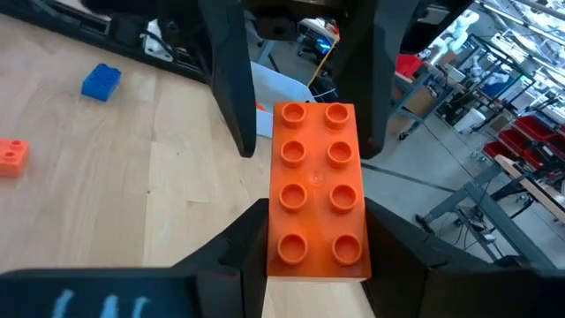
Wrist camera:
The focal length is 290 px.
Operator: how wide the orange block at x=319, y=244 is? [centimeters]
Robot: Around 3.1 cm, I'd say.
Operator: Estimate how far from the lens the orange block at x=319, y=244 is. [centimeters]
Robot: Roughly 8.7 cm.
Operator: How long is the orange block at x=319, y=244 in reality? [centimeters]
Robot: That's around 6.4 cm.
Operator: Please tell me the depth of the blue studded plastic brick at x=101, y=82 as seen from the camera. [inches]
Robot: Maybe 15.8 in.
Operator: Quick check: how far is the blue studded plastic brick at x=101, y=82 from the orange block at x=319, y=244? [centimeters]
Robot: Approximately 43.6 cm.
